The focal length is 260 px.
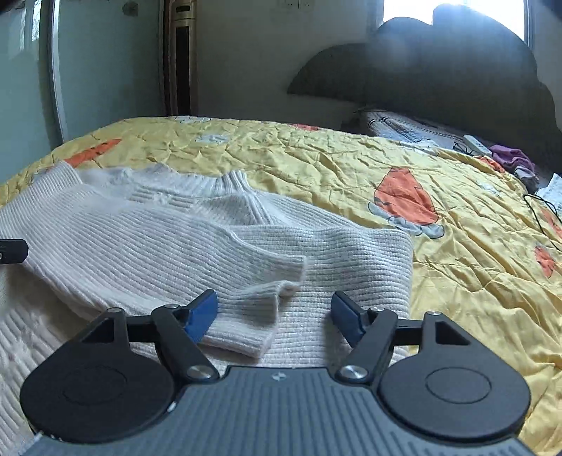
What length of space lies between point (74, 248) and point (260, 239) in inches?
6.32

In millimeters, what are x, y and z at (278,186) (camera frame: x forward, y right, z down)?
(316, 2, -58)

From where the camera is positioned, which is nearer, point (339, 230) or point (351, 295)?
point (351, 295)

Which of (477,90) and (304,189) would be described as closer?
(304,189)

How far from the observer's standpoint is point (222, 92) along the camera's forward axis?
1251 mm

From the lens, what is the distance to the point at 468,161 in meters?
0.525

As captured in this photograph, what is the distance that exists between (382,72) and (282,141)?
1.011 meters

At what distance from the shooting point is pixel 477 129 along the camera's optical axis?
107.9 cm

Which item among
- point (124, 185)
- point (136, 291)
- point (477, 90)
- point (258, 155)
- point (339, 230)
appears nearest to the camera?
point (136, 291)

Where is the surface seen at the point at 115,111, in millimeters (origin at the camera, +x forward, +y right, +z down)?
(964, -760, -584)

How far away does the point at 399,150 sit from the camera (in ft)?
1.734

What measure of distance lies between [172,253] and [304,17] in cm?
137.6

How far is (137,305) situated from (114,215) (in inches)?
4.44

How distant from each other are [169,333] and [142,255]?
0.124 metres

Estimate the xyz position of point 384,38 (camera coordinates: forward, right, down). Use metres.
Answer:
(0.951, 0.539, -0.979)

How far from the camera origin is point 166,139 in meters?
0.483

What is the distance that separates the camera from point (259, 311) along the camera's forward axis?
0.143 metres

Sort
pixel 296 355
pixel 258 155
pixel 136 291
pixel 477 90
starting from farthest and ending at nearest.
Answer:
pixel 477 90
pixel 258 155
pixel 136 291
pixel 296 355

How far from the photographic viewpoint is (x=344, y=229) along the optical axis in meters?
0.200

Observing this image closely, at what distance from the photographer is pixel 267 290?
150mm

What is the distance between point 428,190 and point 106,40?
4.308 ft

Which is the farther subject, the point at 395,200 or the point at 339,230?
the point at 395,200

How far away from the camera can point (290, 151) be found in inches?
17.00
